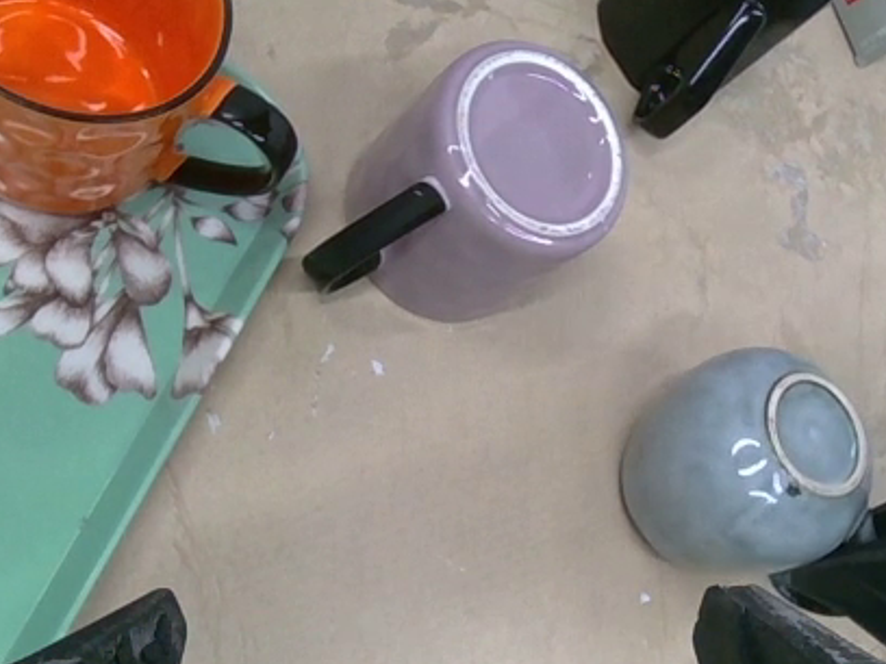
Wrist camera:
If the robot clears objects from left to right in the image, which does it pick first, the purple mug or the handle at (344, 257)?
=> the handle
In a mirror-image copy of this photo, is the purple mug to the left or right of the handle?
=> left
